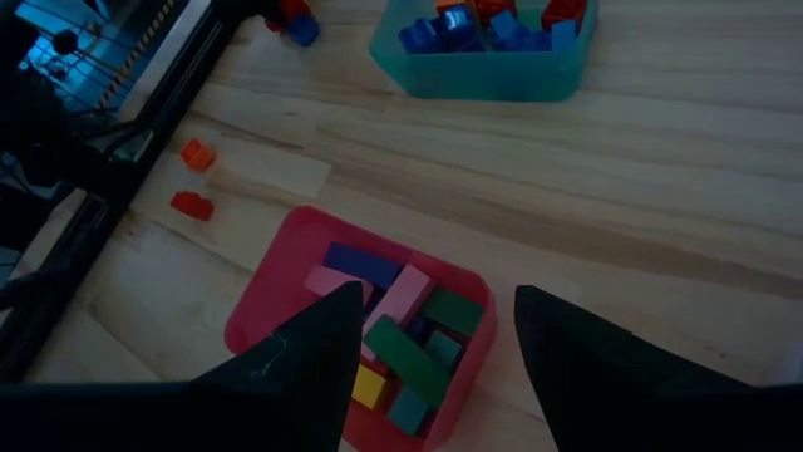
How far apart are the jaw tips and the small yellow plastic brick at (x=369, y=383)? About 222 millimeters
Am I to the right of the red block at (x=188, y=202), meaning I should slide left? Write 1 for yes and 0 for no. 1
Along the line the hand is pointing, how far ahead of the fingertips does the red block at (x=188, y=202) lie? About 348 millimeters
